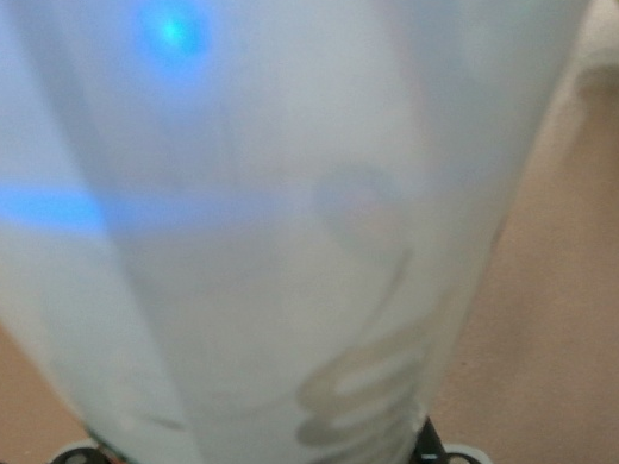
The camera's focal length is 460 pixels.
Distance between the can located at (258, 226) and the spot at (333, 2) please about 0.096 m
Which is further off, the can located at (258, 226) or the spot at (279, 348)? the can located at (258, 226)
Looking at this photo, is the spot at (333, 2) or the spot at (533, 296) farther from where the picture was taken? the spot at (533, 296)
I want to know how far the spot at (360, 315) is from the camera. about 0.172 m
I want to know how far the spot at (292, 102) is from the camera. about 0.192 m
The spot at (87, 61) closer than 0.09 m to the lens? no
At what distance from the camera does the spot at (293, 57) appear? about 0.190 m
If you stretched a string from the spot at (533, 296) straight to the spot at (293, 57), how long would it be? about 0.172 m
